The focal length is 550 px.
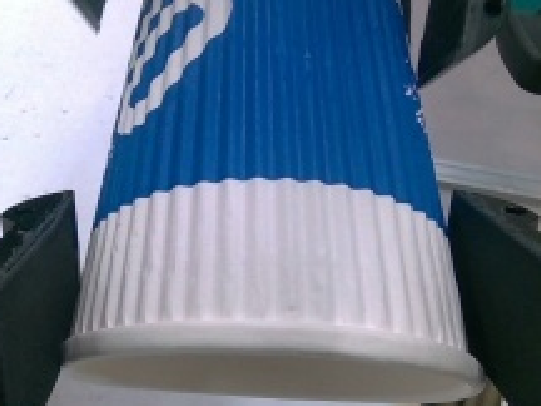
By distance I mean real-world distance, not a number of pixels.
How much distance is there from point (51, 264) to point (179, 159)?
2.6cm

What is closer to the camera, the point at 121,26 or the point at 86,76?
the point at 86,76

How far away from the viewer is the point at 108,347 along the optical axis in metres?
0.069

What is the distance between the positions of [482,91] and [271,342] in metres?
1.592

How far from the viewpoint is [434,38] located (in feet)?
0.399

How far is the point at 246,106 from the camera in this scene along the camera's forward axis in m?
0.080

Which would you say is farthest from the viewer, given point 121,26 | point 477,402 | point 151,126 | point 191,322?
point 121,26

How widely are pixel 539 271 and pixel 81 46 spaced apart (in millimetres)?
397

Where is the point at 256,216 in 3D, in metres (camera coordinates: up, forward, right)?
(-0.002, 0.071, -0.002)

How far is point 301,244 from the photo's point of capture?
0.229 ft

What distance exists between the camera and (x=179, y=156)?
77 mm

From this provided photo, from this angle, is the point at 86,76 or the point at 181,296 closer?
the point at 181,296

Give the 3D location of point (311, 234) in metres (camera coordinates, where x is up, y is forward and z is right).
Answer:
(-0.004, 0.071, 0.005)

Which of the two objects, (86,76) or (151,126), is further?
(86,76)

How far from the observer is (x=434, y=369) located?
7.3 centimetres

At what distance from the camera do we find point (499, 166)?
129.5cm

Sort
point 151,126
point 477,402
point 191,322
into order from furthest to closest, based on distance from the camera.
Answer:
point 477,402
point 151,126
point 191,322

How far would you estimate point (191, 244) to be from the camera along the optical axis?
0.228 feet

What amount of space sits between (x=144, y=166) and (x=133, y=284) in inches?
0.76

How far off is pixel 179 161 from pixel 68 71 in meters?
0.342

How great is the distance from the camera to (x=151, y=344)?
65 mm

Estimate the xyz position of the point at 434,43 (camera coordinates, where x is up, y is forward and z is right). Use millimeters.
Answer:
(34, 122, 35)
